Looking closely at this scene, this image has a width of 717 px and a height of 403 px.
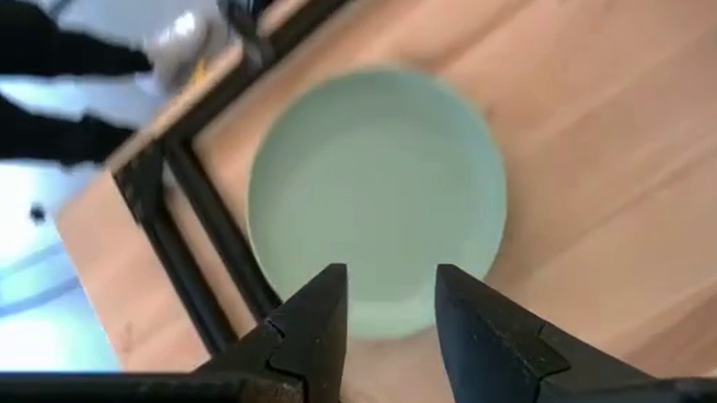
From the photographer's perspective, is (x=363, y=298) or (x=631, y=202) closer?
(x=631, y=202)

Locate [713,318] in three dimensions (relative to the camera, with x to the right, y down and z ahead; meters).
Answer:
(0.228, 0.075, 0.290)

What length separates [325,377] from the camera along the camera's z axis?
0.222 feet

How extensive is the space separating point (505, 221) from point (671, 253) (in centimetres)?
10.8

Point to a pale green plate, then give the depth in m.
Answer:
(380, 188), 0.366 m

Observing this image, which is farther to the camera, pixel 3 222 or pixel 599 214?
pixel 3 222

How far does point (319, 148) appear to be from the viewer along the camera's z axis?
1.240 ft

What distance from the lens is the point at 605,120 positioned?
1.034 feet

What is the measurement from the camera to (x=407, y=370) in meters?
0.35

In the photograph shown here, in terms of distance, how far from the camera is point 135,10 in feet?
5.29

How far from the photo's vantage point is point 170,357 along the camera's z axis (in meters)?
0.41

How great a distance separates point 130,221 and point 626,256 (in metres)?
0.41

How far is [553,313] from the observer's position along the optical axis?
0.32m

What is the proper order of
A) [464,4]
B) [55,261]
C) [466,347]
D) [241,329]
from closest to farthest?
[466,347]
[464,4]
[241,329]
[55,261]

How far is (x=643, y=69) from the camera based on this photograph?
1.013 ft

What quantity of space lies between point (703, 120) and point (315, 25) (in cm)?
29.3

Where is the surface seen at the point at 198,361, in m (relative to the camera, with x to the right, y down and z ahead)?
(-0.141, 0.141, 0.398)

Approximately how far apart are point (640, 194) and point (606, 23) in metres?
0.12
